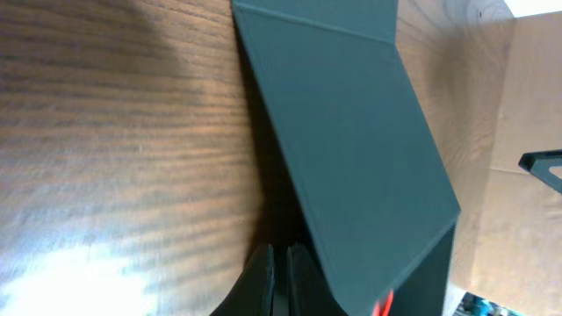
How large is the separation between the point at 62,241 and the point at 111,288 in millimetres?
34

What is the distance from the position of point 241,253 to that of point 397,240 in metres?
0.104

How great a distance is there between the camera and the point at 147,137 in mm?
137

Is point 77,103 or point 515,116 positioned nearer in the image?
point 77,103

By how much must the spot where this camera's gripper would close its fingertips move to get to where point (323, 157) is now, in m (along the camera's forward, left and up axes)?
(0.070, -0.024, 0.034)

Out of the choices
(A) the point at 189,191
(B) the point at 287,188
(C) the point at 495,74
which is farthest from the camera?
(C) the point at 495,74

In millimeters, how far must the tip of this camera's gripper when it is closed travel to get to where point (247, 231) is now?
101

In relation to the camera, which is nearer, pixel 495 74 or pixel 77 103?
pixel 77 103

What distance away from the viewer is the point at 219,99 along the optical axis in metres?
0.161

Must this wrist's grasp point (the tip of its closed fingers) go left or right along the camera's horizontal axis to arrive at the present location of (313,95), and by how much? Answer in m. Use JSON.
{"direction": "right", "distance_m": 0.020}

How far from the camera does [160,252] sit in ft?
0.493

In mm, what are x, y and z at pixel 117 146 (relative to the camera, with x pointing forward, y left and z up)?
(128, 75, 6)

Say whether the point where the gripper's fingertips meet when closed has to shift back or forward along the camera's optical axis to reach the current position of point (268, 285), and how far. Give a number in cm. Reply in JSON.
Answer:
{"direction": "back", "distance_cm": 2.5}

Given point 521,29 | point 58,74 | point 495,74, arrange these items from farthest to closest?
point 521,29, point 495,74, point 58,74

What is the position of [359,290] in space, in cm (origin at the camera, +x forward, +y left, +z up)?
(15.2, -4.1, -7.1)

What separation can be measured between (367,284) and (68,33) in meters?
0.182

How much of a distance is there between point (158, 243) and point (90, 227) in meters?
0.034

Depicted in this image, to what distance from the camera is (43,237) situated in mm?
114

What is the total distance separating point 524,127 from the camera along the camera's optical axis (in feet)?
2.494

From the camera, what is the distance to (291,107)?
16.1cm

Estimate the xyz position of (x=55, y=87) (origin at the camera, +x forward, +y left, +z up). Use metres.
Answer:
(0.109, 0.088, 0.028)

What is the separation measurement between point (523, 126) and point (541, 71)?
0.143 metres

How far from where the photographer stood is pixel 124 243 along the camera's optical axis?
0.448 feet

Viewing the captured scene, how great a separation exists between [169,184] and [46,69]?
0.228ft

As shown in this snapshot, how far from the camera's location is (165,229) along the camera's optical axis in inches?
5.92

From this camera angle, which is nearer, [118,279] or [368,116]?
[118,279]

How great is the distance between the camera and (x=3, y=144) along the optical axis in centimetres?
10.2
